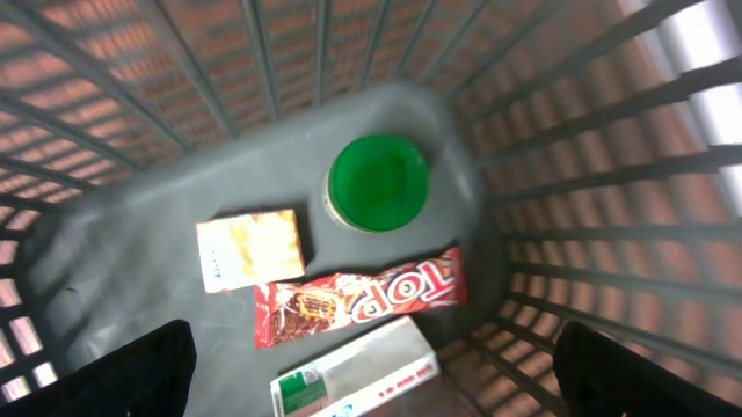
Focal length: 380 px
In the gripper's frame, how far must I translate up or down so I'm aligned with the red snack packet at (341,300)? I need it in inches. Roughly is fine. 5 in down.
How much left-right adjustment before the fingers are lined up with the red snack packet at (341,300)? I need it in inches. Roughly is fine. 1 in left.
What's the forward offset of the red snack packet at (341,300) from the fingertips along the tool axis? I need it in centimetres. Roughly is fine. About 17 cm.
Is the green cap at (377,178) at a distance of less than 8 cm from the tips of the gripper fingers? Nope.
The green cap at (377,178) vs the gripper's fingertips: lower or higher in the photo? Higher.
